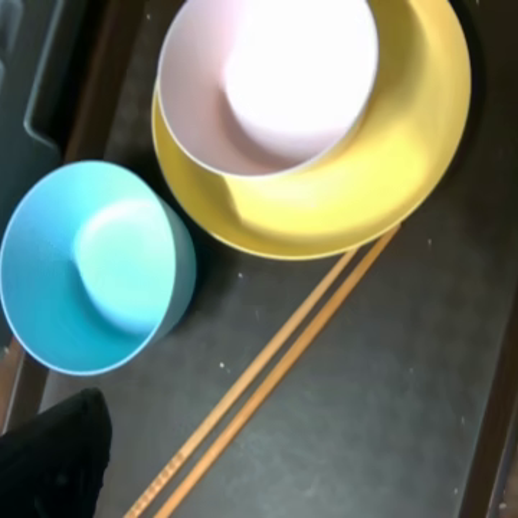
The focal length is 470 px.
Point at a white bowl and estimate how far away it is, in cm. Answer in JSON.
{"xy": [268, 66], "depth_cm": 28.1}
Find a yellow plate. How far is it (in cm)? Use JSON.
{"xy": [302, 215], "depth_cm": 27.4}
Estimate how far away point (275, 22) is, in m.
0.275
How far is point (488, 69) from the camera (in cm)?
25.4
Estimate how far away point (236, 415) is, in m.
0.279
